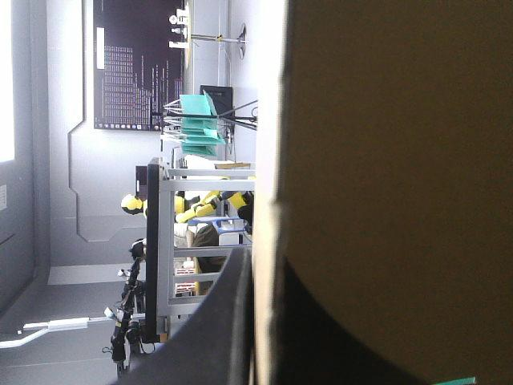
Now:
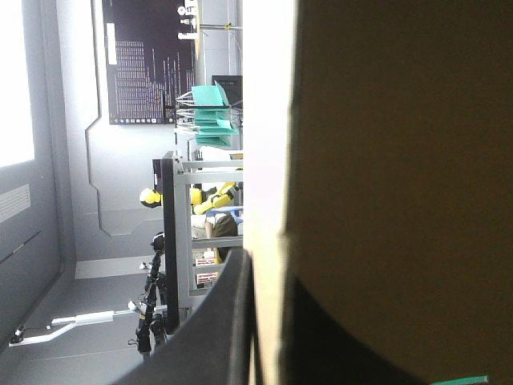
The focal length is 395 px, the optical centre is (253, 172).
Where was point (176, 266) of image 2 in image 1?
[157, 273]
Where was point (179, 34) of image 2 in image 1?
[170, 42]
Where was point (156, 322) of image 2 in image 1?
[133, 330]
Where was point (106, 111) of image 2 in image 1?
[91, 115]
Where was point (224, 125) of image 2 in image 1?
[211, 134]
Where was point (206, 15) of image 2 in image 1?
[198, 26]
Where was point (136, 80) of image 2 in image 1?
[124, 86]
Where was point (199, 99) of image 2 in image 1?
[187, 107]
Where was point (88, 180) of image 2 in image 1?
[68, 183]
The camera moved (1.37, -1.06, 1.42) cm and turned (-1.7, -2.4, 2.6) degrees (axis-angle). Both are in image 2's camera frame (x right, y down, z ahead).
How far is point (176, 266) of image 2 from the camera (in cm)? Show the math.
Match in image 1: (157, 273)
Lens distortion: small
Corrected for the turn = (157, 273) rotated by (1.7, 2.4, -2.6) degrees = (179, 264)
Shift in x = 179 − 176 = 3 px, too small to triangulate
Estimated depth ≈ 191.6 cm
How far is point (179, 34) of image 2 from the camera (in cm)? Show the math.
Match in image 1: (170, 42)
Lens distortion: small
Corrected for the turn = (170, 42) rotated by (1.7, 2.4, -2.6) degrees = (180, 34)
Shift in x = 180 − 179 = 1 px, too small to triangulate
Estimated depth ≈ 593.6 cm
